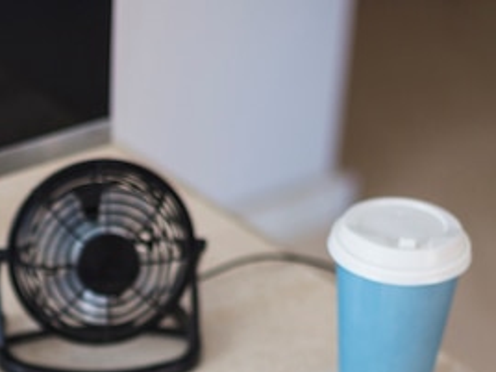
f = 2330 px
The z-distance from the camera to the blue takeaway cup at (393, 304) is 1.5 meters.
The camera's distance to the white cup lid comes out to 1.5 meters.
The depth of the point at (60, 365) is 1.6 meters.
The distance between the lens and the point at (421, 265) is 1.5 meters.
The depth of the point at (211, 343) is 1.6 meters.
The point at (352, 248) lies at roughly 1.5 meters from the camera.
